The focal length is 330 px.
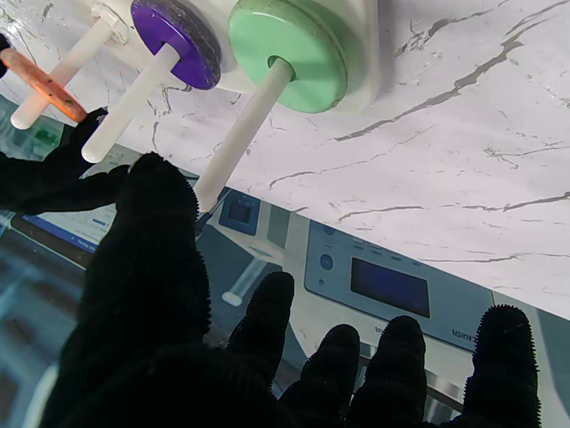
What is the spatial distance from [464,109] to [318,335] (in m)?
0.433

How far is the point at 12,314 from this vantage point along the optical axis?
66.9 cm

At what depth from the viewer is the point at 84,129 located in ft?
0.725

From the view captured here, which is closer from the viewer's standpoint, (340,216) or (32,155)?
(340,216)

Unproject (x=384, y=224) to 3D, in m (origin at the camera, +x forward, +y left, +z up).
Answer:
(0.303, -0.094, -0.010)

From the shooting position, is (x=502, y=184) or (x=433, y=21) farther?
(x=502, y=184)

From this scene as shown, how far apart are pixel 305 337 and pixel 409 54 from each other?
0.454m

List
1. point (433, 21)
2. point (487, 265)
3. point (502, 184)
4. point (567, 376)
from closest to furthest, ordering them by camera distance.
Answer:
point (433, 21), point (502, 184), point (487, 265), point (567, 376)

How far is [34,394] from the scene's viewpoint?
0.559m

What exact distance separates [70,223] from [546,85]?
0.888 meters

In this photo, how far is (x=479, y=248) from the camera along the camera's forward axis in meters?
0.249

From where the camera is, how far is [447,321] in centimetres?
47.9

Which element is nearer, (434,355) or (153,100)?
(153,100)

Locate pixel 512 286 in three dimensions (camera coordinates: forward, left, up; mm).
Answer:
(276, -202, -64)

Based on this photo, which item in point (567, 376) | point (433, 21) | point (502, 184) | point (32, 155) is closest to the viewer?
point (433, 21)

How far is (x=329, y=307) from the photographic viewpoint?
1.743ft

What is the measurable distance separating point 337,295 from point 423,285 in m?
0.140

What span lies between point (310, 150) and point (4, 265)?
0.829 meters

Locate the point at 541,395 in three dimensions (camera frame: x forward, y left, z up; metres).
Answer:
(0.391, -0.330, -0.234)

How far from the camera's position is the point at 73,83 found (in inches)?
16.60

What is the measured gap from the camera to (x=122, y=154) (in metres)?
0.848

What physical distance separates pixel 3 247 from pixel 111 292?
0.954 metres

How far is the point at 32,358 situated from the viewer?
1.969 ft
